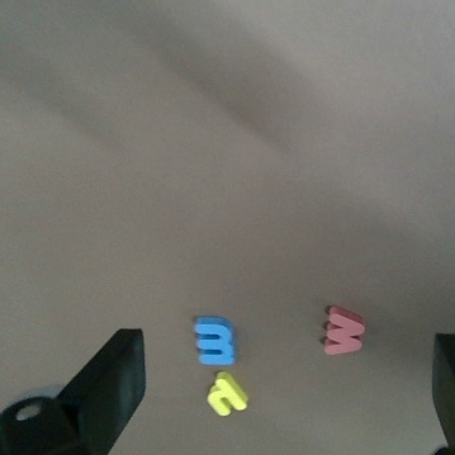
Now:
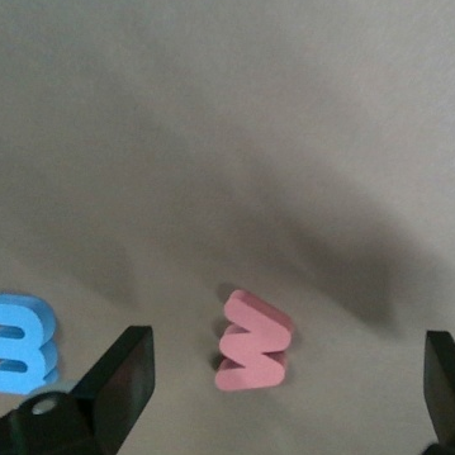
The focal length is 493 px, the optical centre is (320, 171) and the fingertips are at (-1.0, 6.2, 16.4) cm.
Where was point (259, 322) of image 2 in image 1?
[347, 322]
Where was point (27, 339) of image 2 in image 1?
[221, 339]
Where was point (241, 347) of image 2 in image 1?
[338, 334]
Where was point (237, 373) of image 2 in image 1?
[336, 346]
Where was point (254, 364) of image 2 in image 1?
[345, 342]
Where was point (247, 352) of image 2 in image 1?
[341, 336]
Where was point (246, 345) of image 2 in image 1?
[340, 333]
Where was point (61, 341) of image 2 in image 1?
[236, 337]
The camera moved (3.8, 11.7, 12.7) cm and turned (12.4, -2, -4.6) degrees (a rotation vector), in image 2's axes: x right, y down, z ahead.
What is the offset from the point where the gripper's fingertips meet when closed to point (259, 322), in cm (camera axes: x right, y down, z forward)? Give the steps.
Match in image 1: (347, 322)
Lens distortion: small
Without the rotation = (347, 322) rotated by (-12.4, 2, 4.6) degrees = (350, 452)
Shift in y = 452 - 322 = 130 px
Pixels from centre = 452 - 171 = 281 px
Depth = (focal length * move down - pixels from centre * move ahead) / shift = (493 * 11.7 - 281 * 12.7) / 130 = (5768.1 - 3568.7) / 130 = 2199.4 / 130 = 16.9 cm
Right of the camera = (x - centre x) * depth / focal length = (259 - 320) * 16.9 / 493 = -2.1 cm
Down from the camera = (y - centre y) * depth / focal length = (322 - 171) * 16.9 / 493 = 5.2 cm
Offset = (right, down, depth) - fingertips = (-2.1, 5.2, 16.9) - (-1.0, 6.2, 16.4) = (-1.1, -1.0, 0.5) cm
Between the fingers? maybe
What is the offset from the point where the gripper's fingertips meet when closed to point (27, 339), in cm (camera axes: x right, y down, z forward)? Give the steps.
Match in image 1: (221, 339)
Lens distortion: small
Without the rotation = (221, 339) rotated by (-12.4, 2, 4.6) degrees = (211, 459)
Shift in x = 211 - 27 = 184 px
Pixels from centre = 211 - 320 = -109 px
Depth = (focal length * move right - pixels from centre * move ahead) / shift = (493 * 3.8 - (-109) * 12.7) / 184 = (1873.4 - (-1384.3)) / 184 = 3257.7 / 184 = 17.7 cm
Right of the camera: about -10.7 cm
Down from the camera: about 6.1 cm
Offset = (right, down, depth) - fingertips = (-10.7, 6.1, 17.7) - (-1.0, 6.2, 16.4) = (-9.7, -0.1, 1.3) cm
Between the fingers? no
